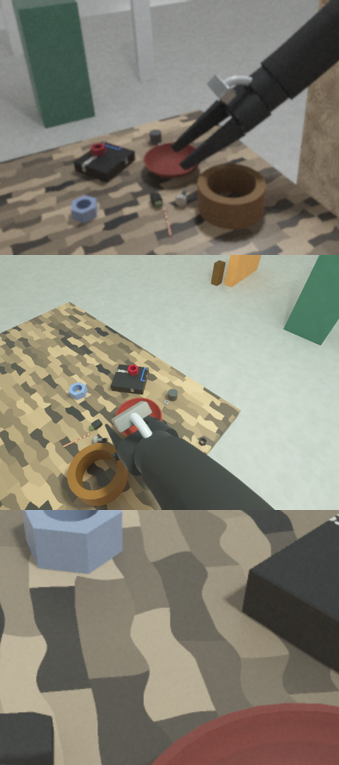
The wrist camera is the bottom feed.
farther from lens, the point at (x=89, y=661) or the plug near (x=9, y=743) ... point at (x=89, y=661)
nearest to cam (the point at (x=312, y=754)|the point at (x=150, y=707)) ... point at (x=312, y=754)
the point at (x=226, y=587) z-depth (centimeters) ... 26.1
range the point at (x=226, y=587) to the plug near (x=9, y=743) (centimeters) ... 12.0
